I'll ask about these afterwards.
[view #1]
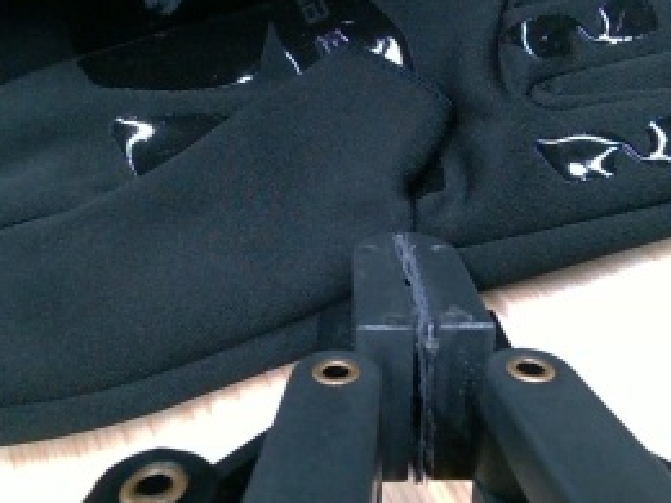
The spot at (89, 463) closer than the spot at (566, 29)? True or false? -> True
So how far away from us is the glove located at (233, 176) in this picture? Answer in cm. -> Roughly 12.1 cm.
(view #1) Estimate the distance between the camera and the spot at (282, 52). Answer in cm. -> It's about 14.5 cm away.
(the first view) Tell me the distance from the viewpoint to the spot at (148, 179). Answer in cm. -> About 12.3 cm from the camera.
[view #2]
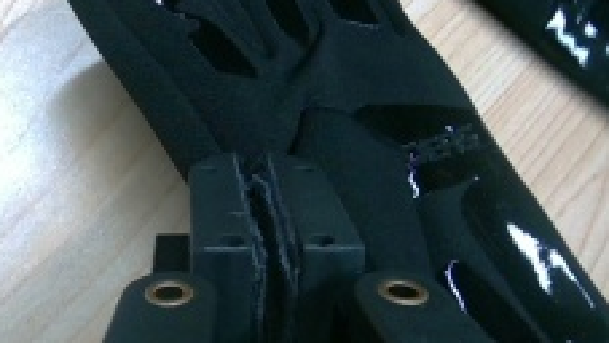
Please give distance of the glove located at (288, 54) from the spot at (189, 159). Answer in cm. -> 4.4 cm or so.
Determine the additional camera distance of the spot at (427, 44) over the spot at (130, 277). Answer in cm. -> 5.3 cm, approximately.
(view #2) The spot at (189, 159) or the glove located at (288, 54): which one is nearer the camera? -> That's the spot at (189, 159).
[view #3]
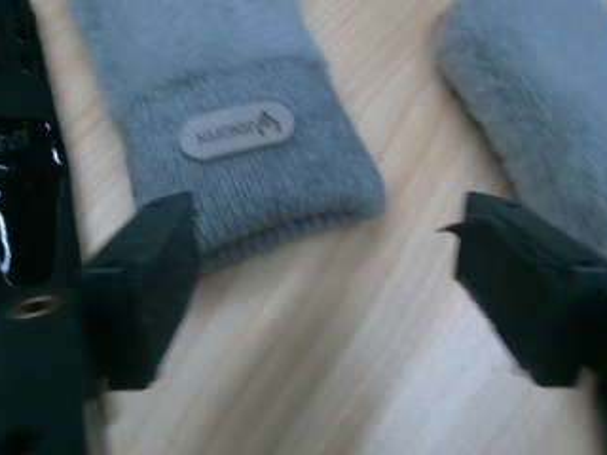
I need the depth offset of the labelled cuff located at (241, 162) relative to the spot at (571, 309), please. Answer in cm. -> 7.0 cm more distance.
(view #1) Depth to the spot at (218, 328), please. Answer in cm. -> That's 10.4 cm.
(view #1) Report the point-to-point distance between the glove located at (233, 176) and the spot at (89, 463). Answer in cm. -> Just about 6.2 cm.
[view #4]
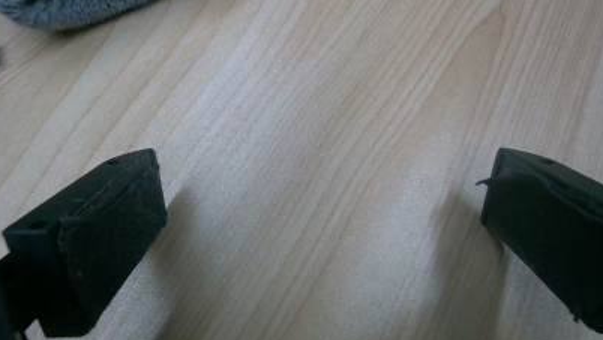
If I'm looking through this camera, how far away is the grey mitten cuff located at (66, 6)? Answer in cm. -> Roughly 11.2 cm.
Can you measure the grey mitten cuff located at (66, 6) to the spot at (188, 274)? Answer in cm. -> My estimate is 10.2 cm.
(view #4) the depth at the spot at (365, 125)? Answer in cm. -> I'd say 10.7 cm.
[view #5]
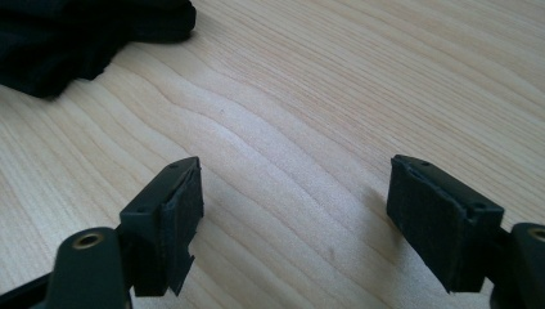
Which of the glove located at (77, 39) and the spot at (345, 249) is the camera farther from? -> That would be the glove located at (77, 39).
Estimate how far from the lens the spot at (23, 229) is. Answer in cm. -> That's 10.0 cm.
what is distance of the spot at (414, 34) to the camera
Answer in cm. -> It's about 15.6 cm away.
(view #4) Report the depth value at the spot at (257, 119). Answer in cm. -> I'd say 10.7 cm.
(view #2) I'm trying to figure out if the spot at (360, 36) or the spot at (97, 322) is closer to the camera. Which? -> The spot at (97, 322) is nearer.
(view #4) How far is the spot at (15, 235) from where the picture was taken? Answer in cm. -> Depth: 5.0 cm.
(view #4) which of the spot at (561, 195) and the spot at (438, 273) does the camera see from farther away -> I think the spot at (438, 273).
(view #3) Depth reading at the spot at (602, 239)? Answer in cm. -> Maybe 13.3 cm.
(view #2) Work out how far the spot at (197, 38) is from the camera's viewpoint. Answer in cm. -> 13.1 cm, roughly.
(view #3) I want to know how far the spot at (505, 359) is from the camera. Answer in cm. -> Roughly 14.5 cm.
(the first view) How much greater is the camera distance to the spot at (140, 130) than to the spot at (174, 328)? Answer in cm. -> Something like 3.1 cm.
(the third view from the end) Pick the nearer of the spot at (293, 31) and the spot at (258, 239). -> Should be the spot at (258, 239).
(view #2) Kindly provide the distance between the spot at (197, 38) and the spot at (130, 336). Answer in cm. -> They're about 8.2 cm apart.
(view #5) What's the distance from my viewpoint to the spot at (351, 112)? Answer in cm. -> That's 12.8 cm.
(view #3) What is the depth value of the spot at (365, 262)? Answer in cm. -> It's 15.4 cm away.
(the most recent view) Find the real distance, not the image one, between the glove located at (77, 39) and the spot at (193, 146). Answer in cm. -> It's about 8.2 cm.
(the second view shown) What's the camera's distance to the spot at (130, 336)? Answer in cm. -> About 6.4 cm.
